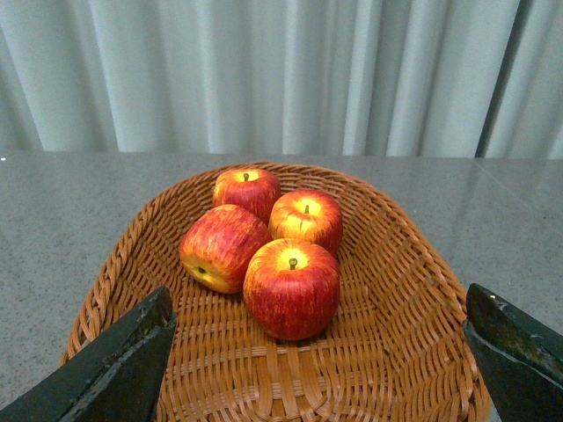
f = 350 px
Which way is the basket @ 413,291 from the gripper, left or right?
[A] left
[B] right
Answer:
[B] right
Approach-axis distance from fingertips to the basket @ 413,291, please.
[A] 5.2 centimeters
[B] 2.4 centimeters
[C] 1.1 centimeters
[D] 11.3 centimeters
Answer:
[D] 11.3 centimeters
